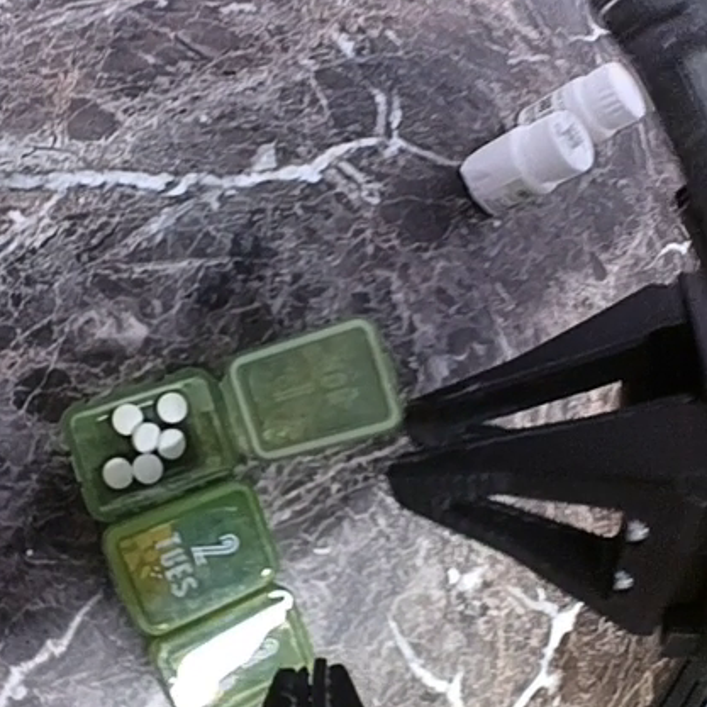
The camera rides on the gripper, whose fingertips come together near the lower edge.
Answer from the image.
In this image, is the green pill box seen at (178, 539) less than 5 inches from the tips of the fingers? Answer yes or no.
yes
